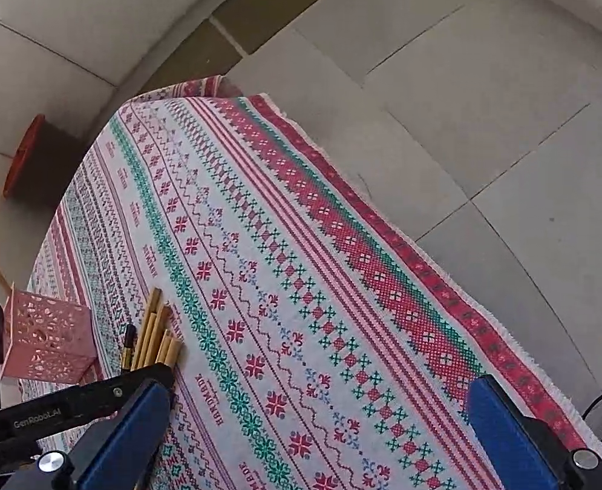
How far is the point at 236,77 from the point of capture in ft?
2.64

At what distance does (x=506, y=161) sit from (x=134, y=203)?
1.492 feet

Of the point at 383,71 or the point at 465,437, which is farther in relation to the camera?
the point at 383,71

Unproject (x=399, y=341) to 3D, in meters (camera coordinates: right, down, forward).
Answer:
(0.050, 0.049, 0.182)

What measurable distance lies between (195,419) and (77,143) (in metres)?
1.01

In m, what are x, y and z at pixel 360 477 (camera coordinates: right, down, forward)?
(0.031, 0.124, 0.170)

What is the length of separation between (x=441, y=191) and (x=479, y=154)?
74mm

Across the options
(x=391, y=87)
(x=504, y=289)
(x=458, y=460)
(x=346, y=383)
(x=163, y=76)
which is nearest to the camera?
(x=458, y=460)

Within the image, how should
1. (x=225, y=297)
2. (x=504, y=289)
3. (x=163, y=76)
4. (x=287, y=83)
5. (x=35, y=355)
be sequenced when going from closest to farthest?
(x=225, y=297) → (x=35, y=355) → (x=504, y=289) → (x=287, y=83) → (x=163, y=76)

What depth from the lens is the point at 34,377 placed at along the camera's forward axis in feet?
1.03

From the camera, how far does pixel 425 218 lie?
472 mm

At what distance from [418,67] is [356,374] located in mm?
530

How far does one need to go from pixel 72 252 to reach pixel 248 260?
1.072ft

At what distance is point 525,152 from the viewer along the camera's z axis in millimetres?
415

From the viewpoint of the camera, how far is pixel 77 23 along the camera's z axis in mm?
793

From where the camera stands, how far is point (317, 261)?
0.22 m

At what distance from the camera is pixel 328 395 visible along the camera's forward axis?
195mm

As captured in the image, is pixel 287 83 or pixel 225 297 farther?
pixel 287 83

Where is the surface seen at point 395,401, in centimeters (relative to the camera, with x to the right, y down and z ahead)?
(4.8, 7.8, 17.2)

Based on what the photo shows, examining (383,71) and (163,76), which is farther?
(163,76)

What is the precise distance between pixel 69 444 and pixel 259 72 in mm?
772

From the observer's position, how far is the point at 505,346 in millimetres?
170

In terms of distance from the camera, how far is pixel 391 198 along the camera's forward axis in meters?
0.51
